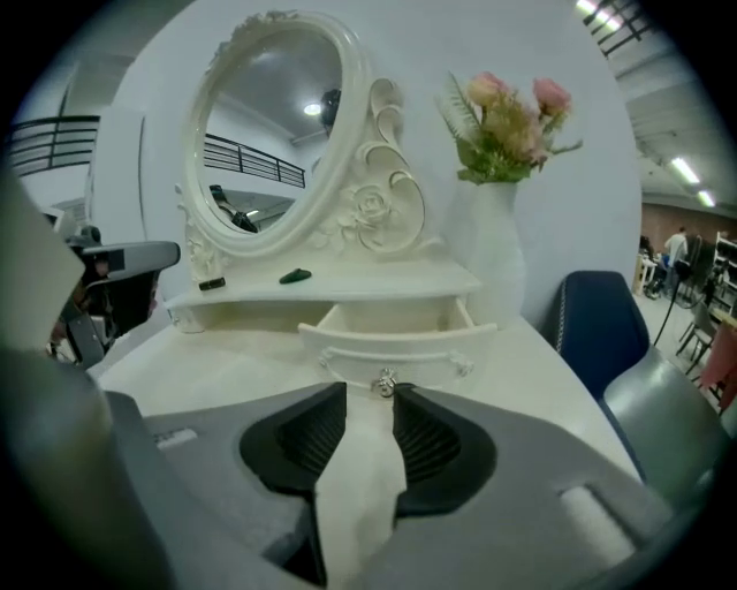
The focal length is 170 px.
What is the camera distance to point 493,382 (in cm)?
15.4

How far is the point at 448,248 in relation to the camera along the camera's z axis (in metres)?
0.273

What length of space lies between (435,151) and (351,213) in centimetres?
17.1

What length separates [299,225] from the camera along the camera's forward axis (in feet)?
0.952

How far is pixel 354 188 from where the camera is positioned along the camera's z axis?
0.261 metres

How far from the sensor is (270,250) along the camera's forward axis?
32.3 cm

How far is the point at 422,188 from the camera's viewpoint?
0.793 ft

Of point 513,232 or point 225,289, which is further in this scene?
point 225,289

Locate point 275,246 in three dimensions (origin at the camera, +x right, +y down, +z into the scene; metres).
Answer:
(-0.188, -0.096, 0.316)

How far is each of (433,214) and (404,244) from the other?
67 millimetres

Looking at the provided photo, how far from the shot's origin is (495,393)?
141mm

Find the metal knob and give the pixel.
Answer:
(385, 384)

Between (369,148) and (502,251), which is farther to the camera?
(369,148)

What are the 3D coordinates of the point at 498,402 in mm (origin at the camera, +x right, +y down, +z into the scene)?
(125, 107, 132)

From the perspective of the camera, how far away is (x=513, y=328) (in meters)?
0.216

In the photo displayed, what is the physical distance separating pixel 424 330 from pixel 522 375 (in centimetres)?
12.9

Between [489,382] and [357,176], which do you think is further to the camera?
[357,176]

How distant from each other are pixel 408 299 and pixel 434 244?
5.92 inches
